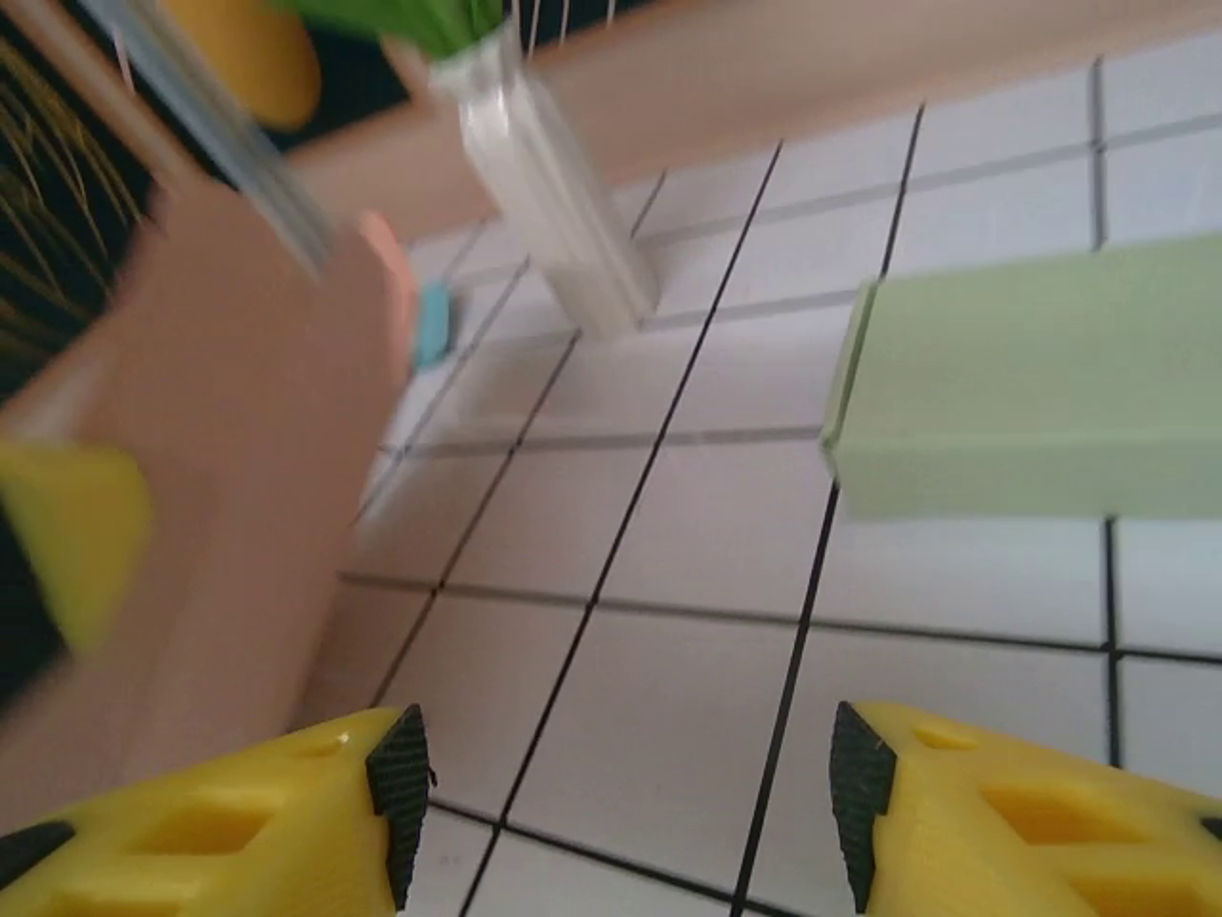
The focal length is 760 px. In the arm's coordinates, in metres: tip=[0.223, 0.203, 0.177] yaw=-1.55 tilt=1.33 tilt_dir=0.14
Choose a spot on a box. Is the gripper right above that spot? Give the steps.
Box: at (1051, 386)
Spot straight below the gripper: below the image
Gap right in the image ≈ 0.105 m
Gap up in the image ≈ 0.167 m
Image right, in the arm's axes = (cos(yaw), sin(yaw)) = (cos(-1.55), sin(-1.55)) = (0.021, -1.000)
Image up, in the arm's axes = (-sin(yaw), cos(yaw)) = (1.000, 0.021)
Move = gap right × image right + gap up × image up = 0.105 × (0.021, -1.000) + 0.167 × (1.000, 0.021) = (0.169, -0.101) m
New position = tip + move = (0.223, 0.203) + (0.169, -0.101) = (0.392, 0.102) m
Length of the move = √(0.169² + (-0.101)²) = 0.197 m
Lined up (within 0.02 m)? 0.197 ≥ 0.02, so no
